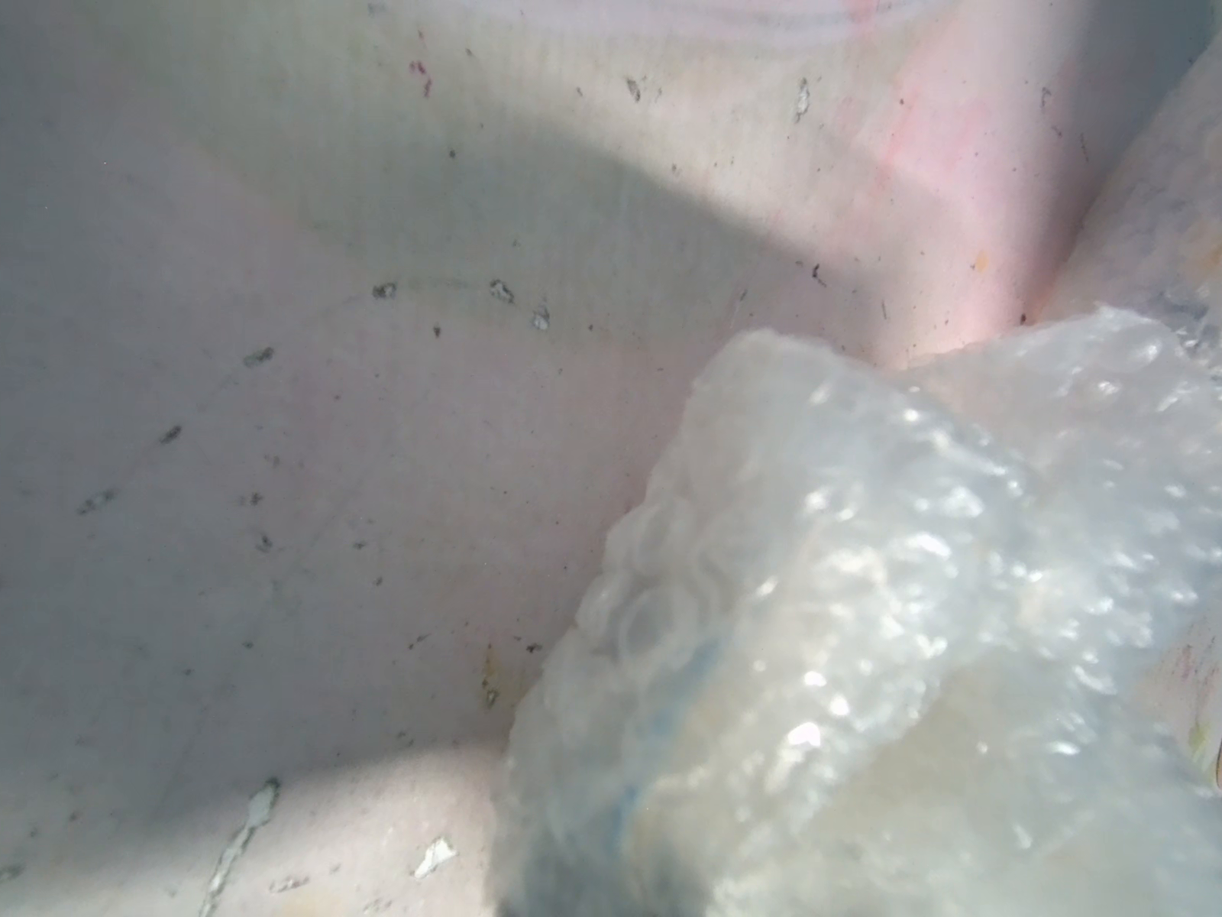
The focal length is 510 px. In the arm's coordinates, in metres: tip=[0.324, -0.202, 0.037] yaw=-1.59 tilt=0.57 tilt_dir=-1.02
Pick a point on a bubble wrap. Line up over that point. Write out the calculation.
Bubble wrap: at (1210, 240)
Where the gripper would land: (546, 705)
Gap right in the image ≈ 0.180 m
Gap up in the image ≈ 0.103 m
Image right, in the arm's axes = (cos(yaw), sin(yaw)) = (cos(-1.59), sin(-1.59)) = (-0.019, -1.000)
Image up, in the arm's axes = (-sin(yaw), cos(yaw)) = (1.000, -0.019)
Move = gap right × image right + gap up × image up = 0.180 × (-0.019, -1.000) + 0.103 × (1.000, -0.019) = (0.100, -0.182) m
Goal = tip + move = (0.324, -0.202) + (0.100, -0.182) = (0.424, -0.384) m
Length of the move = √(0.100² + (-0.182)²) = 0.208 m
Lined up before the move (within 0.02 m)? 0.208 ≥ 0.02, so no
